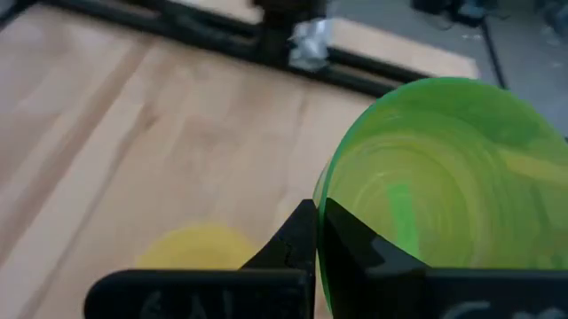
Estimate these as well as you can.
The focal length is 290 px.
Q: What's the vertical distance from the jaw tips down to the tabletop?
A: 21.1 cm.
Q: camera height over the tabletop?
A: 31.2 cm.
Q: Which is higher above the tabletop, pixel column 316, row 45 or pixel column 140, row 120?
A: Pixel column 316, row 45.
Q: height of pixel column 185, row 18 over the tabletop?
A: 2.9 cm.
